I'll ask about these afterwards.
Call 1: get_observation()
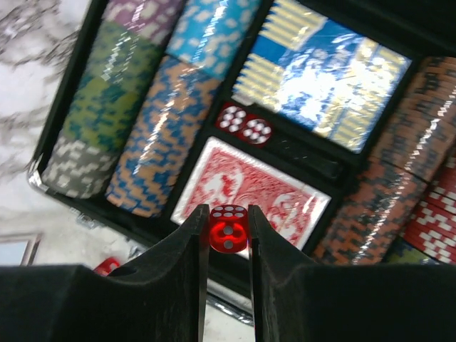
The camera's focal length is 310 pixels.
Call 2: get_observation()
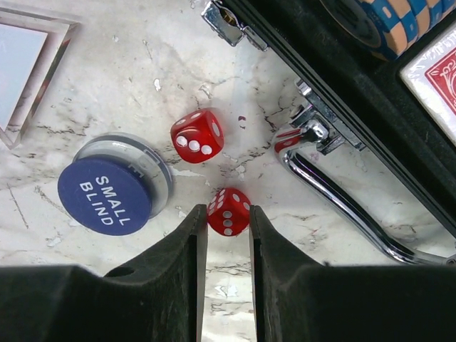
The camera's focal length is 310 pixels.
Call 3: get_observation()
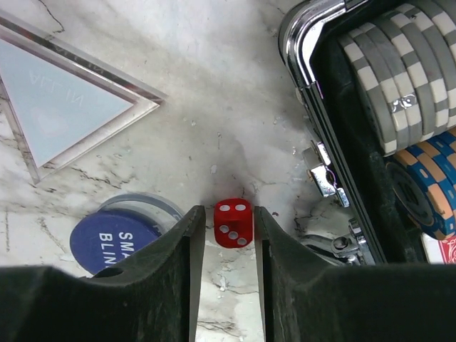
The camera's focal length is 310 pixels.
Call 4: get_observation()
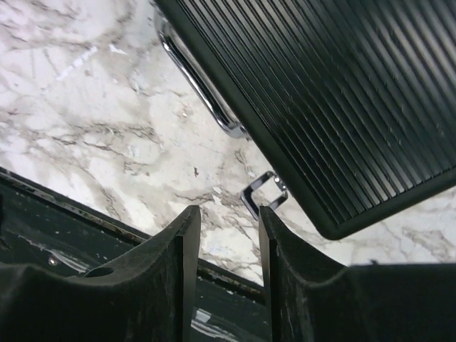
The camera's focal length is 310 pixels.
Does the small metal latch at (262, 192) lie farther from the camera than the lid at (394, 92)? yes
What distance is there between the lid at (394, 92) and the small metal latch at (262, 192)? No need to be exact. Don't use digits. one hundred forty-three millimetres
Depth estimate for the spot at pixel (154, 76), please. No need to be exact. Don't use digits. two hundred seventy-three millimetres
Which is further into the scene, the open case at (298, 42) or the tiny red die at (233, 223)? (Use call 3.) the tiny red die
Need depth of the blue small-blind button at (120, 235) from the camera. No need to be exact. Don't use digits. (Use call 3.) one hundred fifty-two millimetres
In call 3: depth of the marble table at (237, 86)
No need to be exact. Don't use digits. one hundred twenty-three millimetres
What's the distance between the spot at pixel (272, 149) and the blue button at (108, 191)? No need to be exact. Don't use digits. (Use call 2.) eighty-three millimetres
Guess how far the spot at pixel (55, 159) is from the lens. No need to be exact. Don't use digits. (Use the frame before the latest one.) one hundred forty millimetres
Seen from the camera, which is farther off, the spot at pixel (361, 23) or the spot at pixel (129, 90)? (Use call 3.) the spot at pixel (129, 90)
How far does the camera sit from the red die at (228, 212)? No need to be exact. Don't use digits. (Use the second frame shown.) one hundred forty-four millimetres
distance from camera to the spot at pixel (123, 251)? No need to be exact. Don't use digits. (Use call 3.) one hundred fifty-seven millimetres
